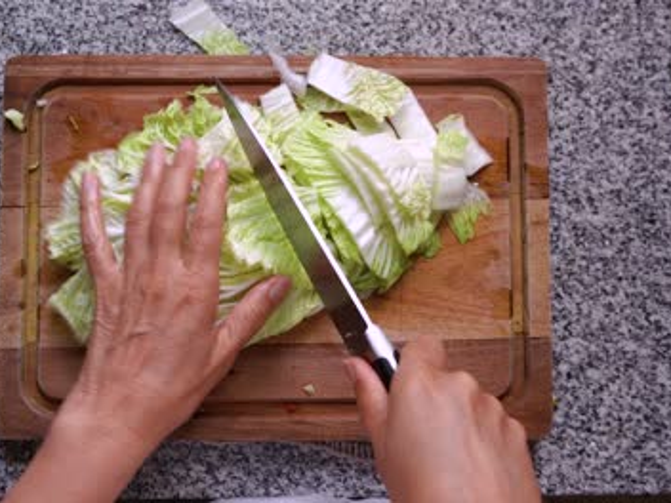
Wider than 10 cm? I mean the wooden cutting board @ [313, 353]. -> Yes.
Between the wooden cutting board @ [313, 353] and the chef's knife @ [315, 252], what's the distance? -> 7.8 cm.
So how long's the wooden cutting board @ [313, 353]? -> 35.3 cm.
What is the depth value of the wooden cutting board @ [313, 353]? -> 89.9 cm.
